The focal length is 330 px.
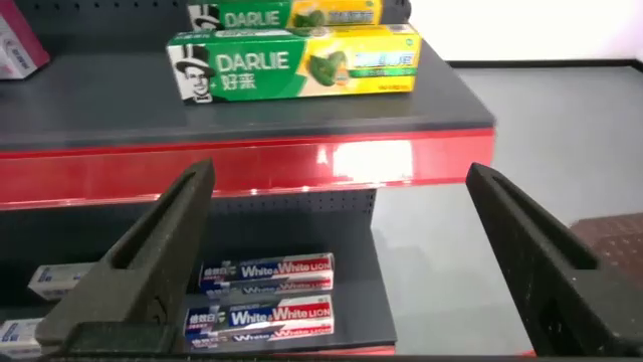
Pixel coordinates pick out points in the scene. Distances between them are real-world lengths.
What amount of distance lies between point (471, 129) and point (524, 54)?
8.784ft

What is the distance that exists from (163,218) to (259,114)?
17.1 cm

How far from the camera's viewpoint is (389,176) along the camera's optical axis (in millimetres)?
252

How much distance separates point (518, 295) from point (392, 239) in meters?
1.217

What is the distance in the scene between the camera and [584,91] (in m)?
2.100

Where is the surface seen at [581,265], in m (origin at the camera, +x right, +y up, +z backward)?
(0.064, -0.021, -0.079)

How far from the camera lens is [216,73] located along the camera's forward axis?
0.826 feet

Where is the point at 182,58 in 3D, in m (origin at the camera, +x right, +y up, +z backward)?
(-0.102, 0.091, -0.244)

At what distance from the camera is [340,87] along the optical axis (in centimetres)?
26.6

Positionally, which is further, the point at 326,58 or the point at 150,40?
the point at 150,40

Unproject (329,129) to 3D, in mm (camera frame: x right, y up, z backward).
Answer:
(7, 37, -237)

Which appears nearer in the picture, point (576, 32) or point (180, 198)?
point (180, 198)

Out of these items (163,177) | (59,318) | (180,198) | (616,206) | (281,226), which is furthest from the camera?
(616,206)

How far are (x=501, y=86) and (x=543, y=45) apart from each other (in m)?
0.597

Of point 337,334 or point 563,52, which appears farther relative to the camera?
point 563,52

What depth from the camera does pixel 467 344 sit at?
103.4 cm

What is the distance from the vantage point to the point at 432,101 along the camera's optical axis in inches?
10.37

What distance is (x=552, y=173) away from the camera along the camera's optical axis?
1.623 metres

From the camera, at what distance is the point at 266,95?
265mm

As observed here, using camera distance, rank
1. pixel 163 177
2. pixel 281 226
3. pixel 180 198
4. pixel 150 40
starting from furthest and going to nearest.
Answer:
pixel 281 226 → pixel 150 40 → pixel 163 177 → pixel 180 198

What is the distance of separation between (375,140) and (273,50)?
0.101m

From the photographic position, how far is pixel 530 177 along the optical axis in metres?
1.576

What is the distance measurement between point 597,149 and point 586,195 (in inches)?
14.57
